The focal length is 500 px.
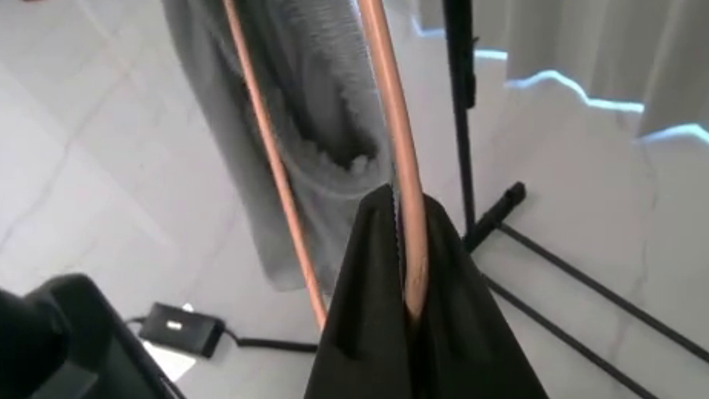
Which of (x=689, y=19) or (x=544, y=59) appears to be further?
(x=544, y=59)

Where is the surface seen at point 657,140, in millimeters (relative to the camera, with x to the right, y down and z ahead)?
(798, -156, 1306)

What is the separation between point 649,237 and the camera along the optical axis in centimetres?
115.9

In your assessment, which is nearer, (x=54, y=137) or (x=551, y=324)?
(x=551, y=324)

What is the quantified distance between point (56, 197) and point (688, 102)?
6.221ft

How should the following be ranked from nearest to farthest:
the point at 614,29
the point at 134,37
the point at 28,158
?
1. the point at 614,29
2. the point at 28,158
3. the point at 134,37

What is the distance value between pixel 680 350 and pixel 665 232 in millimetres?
288

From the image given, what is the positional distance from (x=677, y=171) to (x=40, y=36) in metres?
2.624

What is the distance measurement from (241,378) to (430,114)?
936 millimetres

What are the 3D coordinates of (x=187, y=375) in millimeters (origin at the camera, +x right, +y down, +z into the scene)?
(-407, 427, 1188)

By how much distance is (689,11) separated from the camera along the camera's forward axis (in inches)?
41.46

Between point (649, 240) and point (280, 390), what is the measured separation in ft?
3.048

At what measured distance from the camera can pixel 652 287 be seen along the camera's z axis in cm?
108.8

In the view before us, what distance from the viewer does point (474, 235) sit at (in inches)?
48.06

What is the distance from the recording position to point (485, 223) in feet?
4.085

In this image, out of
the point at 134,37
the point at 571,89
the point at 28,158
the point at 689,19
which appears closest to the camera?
the point at 689,19

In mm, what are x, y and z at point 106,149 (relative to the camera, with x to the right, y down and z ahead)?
(-879, -177, 1750)

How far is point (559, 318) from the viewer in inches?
43.06

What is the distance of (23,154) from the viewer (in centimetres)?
184.1

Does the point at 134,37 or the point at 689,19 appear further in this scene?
the point at 134,37

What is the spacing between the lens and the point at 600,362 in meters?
1.015

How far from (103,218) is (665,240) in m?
1.573

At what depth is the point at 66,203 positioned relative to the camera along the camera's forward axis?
1.633m
